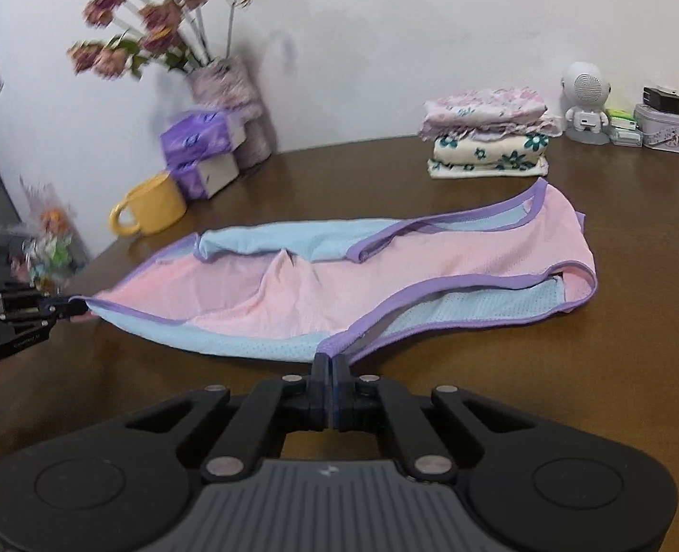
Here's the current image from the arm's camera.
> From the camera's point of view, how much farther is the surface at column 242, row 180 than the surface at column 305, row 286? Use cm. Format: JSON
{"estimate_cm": 36.3}
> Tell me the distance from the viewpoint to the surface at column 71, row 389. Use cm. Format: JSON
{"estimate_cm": 27.8}
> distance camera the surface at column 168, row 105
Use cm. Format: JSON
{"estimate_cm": 81.1}
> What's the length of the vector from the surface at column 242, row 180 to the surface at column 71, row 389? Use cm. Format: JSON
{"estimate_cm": 49.1}
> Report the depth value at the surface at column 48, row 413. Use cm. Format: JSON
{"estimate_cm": 25.4}
